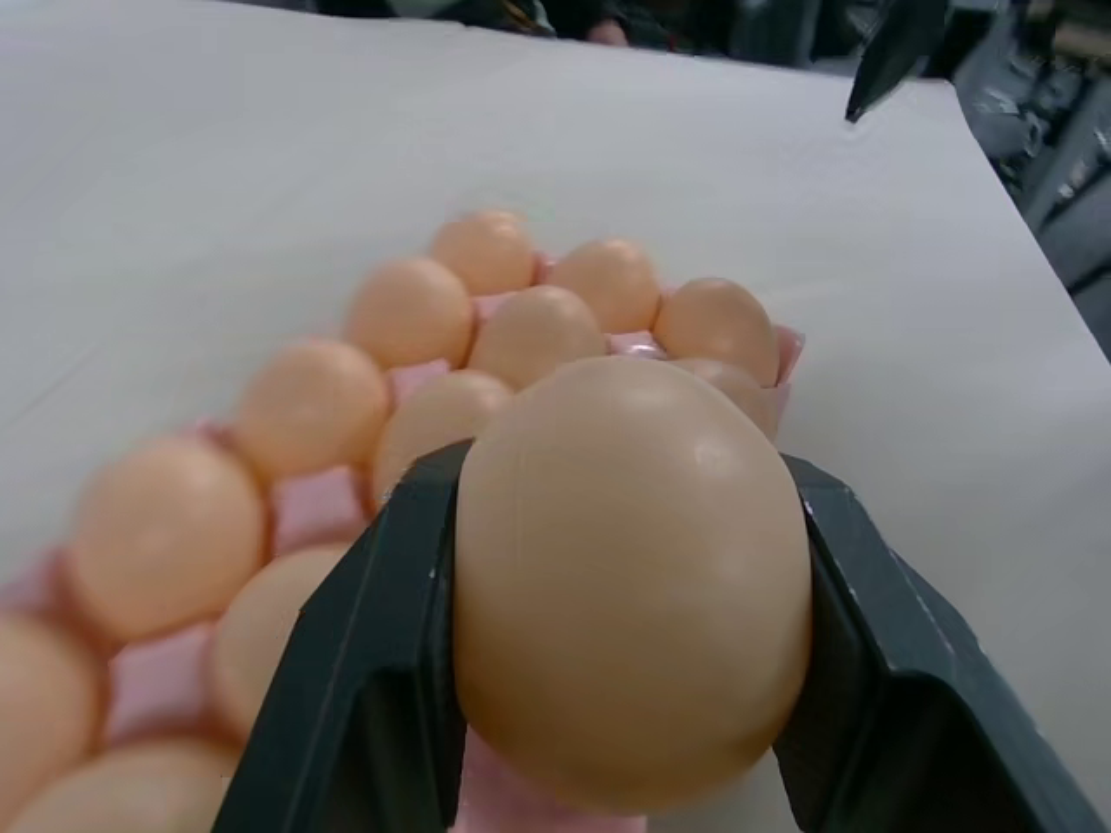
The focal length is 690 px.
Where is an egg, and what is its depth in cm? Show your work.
Position in the image: (634, 556)
Edge pixels: (455, 585), (809, 585)
Span in the image = 809 − 455 = 354 px
Actual span ≈ 3.6 cm
Distance = focal length × actual span / span in the image = 690 × 3.6 / 354 = 7.0 cm
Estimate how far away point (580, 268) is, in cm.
23.1
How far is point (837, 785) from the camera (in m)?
0.063
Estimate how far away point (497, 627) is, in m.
0.066
